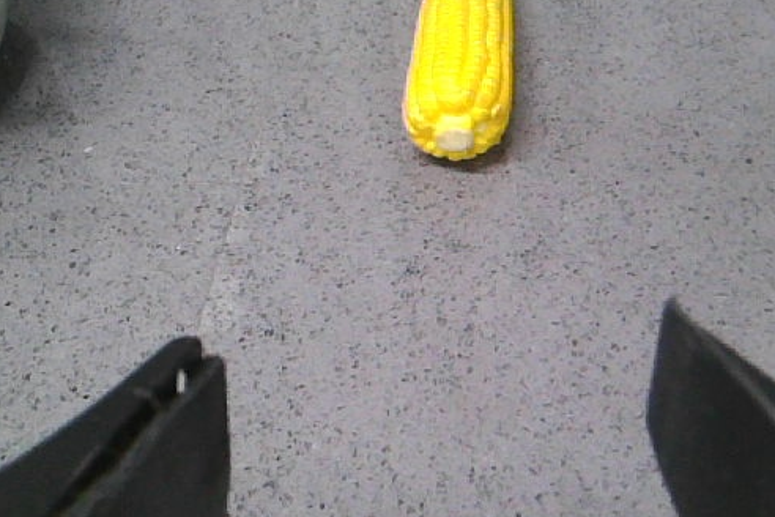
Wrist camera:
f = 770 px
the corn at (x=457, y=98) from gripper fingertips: 23cm.
